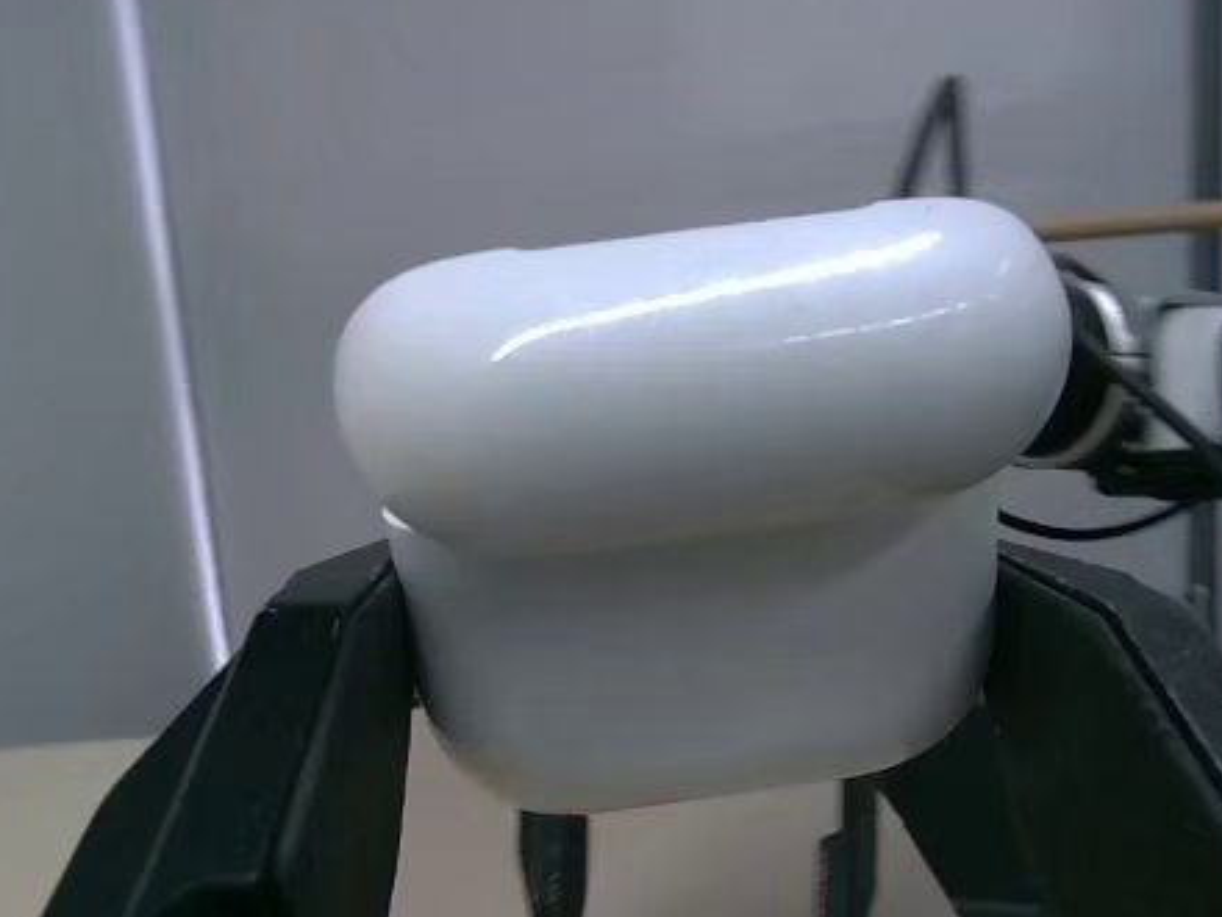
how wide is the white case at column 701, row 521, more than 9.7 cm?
No.
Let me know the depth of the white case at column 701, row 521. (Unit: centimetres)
~7.9 cm.
